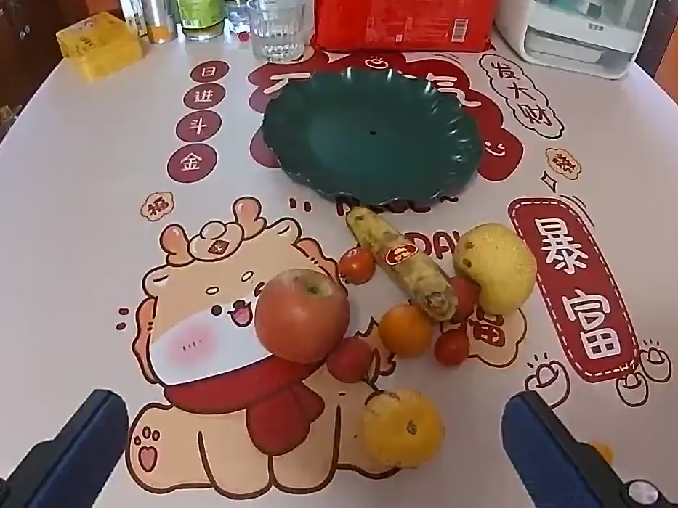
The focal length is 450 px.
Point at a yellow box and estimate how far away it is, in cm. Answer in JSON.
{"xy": [100, 43], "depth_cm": 56.8}
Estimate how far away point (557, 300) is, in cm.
36.2
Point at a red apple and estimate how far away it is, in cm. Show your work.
Pixel: (302, 308)
Opposite edges: (280, 357), (323, 273)
Span in the image = √((323 − 280)² + (357 − 273)²) = 94 px
Physical span ≈ 6.7 cm
Distance from the camera = focal length × physical span / span in the image = 450 × 6.7 / 94 = 32.1 cm
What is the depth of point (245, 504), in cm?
27.0
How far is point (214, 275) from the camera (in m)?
0.378
